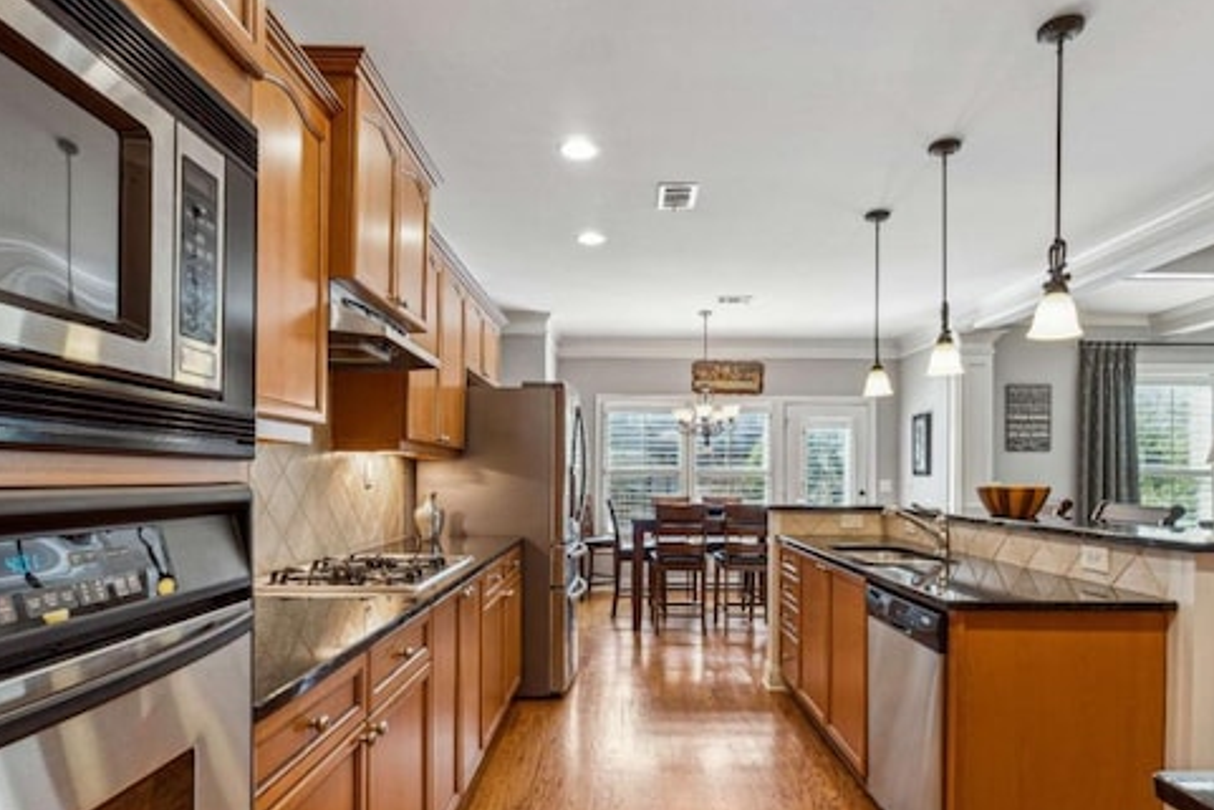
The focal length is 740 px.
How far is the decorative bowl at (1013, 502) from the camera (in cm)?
298.1
